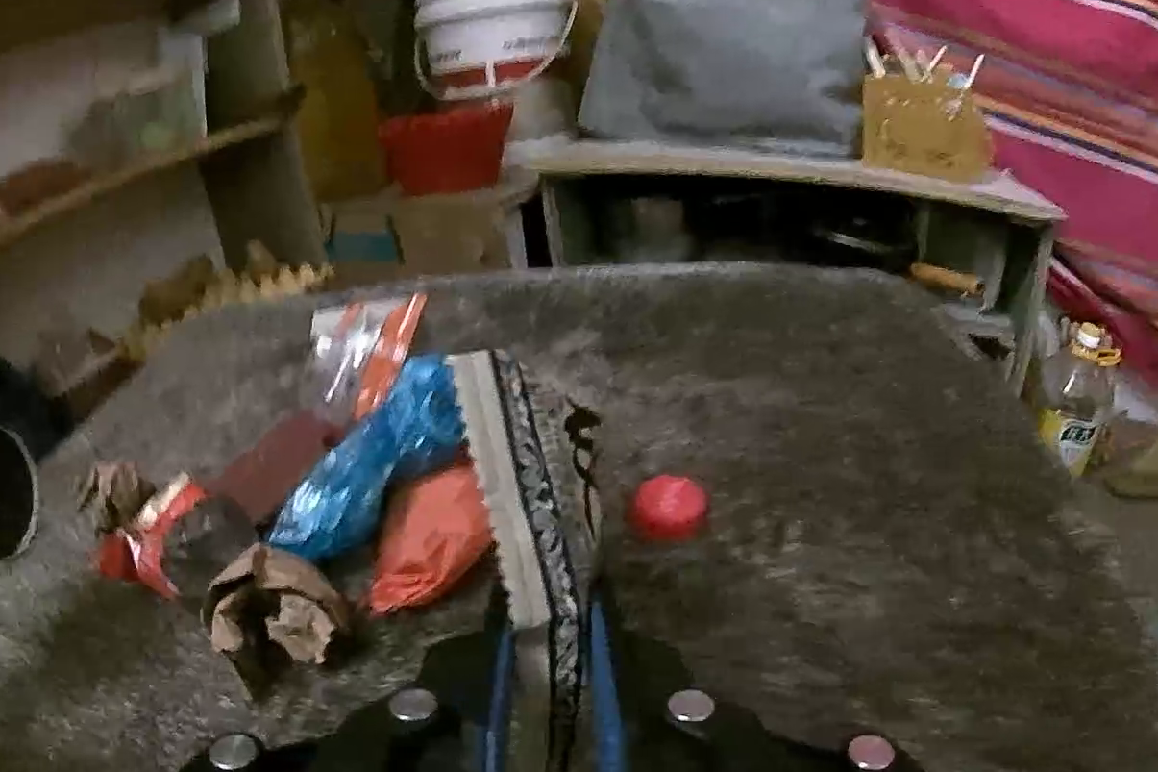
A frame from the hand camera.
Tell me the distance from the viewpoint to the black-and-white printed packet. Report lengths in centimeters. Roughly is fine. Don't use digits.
eleven centimetres

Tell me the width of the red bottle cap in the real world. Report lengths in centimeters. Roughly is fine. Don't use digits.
three centimetres

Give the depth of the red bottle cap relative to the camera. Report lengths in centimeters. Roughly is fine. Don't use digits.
twenty-four centimetres

